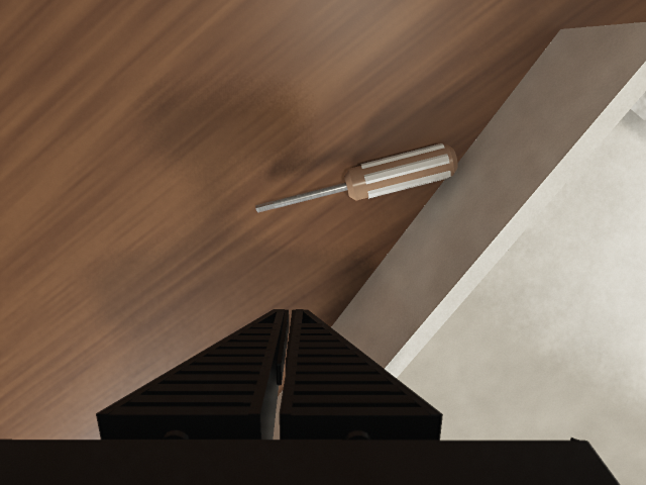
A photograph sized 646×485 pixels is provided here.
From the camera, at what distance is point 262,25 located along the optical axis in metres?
0.229

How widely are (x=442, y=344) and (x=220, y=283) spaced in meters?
0.147

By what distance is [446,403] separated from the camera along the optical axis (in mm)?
320

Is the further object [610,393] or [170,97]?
[610,393]

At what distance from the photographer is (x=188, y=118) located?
244 millimetres

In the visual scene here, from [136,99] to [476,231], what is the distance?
182 mm

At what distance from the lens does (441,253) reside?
0.722 ft

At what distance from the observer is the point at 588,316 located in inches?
11.67

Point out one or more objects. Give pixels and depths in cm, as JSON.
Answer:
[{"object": "screwdriver", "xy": [385, 176], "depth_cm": 24.0}, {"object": "bin", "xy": [552, 285], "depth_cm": 28.7}]

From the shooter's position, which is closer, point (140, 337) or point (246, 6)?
point (246, 6)

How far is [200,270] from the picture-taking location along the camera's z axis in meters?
0.278

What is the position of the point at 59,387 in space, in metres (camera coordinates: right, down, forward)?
(-0.175, 0.096, 0.307)

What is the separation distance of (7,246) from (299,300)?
0.566 ft

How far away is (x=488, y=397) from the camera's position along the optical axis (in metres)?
0.319

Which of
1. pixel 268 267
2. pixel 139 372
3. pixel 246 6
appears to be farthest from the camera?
pixel 139 372

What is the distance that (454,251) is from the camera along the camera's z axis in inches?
8.28

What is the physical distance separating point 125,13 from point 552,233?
0.259 meters

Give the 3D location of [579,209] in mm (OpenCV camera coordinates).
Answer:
(149, -19, 268)
